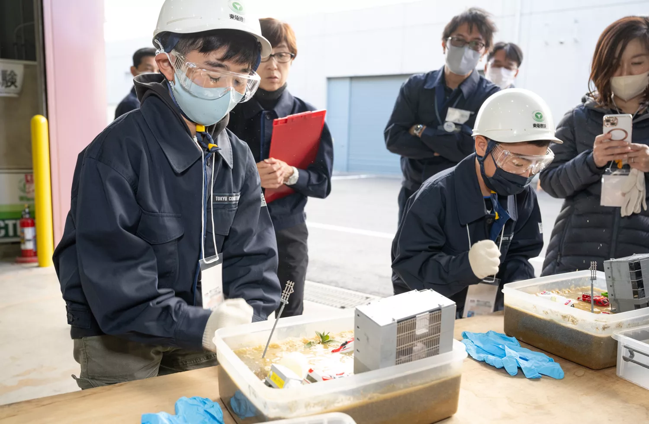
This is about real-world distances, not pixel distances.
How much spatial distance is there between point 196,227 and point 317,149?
117 centimetres

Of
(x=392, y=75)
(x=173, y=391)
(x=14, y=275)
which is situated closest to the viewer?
(x=173, y=391)

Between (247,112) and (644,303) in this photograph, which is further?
(247,112)

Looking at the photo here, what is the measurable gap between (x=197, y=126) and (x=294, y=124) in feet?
2.67

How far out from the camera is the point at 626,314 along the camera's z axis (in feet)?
4.38

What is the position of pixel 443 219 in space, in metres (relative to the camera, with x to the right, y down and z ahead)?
(0.42, 0.03, 1.84)

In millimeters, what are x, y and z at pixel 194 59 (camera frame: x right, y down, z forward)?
(-345, -404, 1378)

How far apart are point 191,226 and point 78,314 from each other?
0.36 meters

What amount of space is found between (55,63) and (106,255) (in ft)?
13.6

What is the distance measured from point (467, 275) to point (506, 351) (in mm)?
357

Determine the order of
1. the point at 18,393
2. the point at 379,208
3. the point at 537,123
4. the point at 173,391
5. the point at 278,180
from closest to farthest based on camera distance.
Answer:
the point at 173,391 < the point at 537,123 < the point at 278,180 < the point at 18,393 < the point at 379,208

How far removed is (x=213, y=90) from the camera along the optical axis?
139cm

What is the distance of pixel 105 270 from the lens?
122 centimetres

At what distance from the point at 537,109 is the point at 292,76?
45.8 feet

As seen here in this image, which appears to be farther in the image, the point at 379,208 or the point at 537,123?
the point at 379,208

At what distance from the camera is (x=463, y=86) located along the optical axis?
2.82m

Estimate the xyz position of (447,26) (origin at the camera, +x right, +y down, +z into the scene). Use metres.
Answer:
(0.68, -1.03, 2.88)

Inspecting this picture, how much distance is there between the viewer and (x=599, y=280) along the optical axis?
5.52ft

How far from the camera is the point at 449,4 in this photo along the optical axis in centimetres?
1202

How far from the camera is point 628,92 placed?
2.08m

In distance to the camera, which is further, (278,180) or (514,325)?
(278,180)

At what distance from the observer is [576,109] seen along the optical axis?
2.18m

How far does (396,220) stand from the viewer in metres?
7.57
